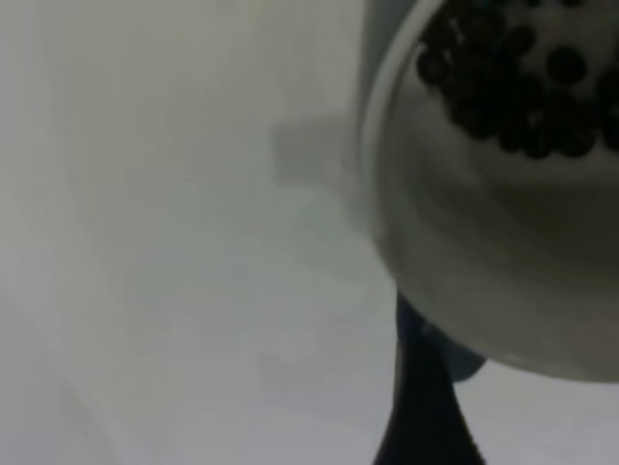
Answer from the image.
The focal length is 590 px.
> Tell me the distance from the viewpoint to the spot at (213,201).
Approximately 222 millimeters.
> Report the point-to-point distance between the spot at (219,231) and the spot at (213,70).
64 millimeters
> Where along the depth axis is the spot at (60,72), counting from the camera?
I'd say 204 millimeters.
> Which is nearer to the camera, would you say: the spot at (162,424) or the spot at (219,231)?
Looks like the spot at (219,231).
